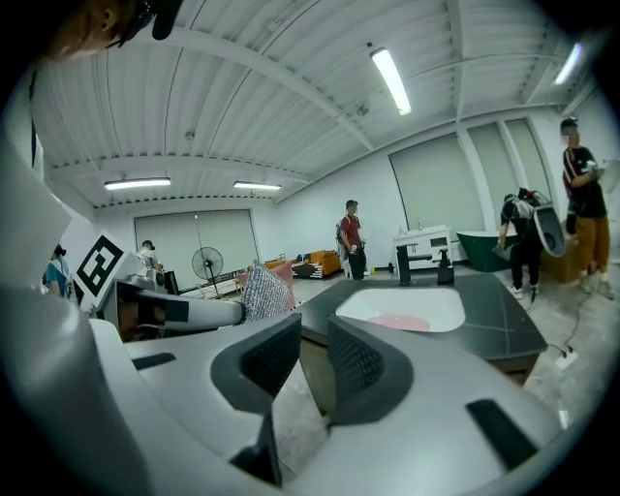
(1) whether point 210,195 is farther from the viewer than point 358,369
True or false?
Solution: True
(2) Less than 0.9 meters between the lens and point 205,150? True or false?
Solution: False
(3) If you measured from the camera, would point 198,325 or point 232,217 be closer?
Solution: Point 198,325
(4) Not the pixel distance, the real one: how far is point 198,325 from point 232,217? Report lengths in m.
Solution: 4.90 meters
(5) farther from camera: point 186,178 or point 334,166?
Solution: Point 334,166
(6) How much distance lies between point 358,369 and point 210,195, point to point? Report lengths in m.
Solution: 4.75 meters
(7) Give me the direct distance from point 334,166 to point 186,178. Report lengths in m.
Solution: 3.41 meters
